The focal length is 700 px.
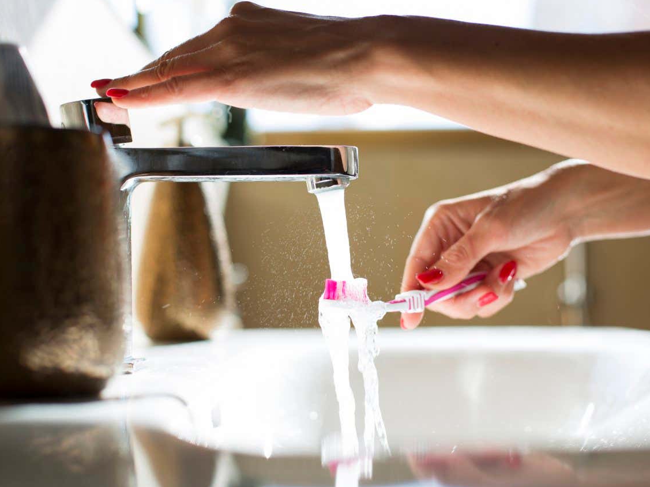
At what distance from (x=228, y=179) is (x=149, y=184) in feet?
0.94

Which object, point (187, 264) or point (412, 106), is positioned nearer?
point (412, 106)

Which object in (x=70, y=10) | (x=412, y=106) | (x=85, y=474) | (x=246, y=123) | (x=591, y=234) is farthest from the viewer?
(x=246, y=123)

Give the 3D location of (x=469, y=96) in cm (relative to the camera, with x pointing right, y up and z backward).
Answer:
(8, 8, -37)

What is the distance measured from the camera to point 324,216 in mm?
423

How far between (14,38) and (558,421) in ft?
1.47

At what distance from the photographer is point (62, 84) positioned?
19.7 inches

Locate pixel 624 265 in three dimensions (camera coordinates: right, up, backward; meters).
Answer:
(0.46, -0.03, -1.05)

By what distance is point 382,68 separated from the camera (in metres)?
0.39

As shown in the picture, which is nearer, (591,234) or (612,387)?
(612,387)

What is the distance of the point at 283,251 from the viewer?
52cm

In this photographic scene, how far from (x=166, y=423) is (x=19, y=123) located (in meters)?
0.16

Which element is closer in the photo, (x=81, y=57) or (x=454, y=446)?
(x=454, y=446)

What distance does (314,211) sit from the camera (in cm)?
53

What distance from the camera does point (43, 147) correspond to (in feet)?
1.16

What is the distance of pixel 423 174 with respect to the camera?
95 centimetres

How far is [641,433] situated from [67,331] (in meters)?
0.31

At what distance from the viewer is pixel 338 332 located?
455mm

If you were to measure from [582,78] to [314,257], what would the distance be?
24 centimetres

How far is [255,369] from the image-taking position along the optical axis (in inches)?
21.8

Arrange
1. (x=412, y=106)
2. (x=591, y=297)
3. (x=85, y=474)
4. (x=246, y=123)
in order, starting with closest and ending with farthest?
(x=85, y=474), (x=412, y=106), (x=246, y=123), (x=591, y=297)

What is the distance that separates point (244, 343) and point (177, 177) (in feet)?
0.82

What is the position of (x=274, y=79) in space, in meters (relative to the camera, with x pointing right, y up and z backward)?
(-0.03, 0.09, -0.40)
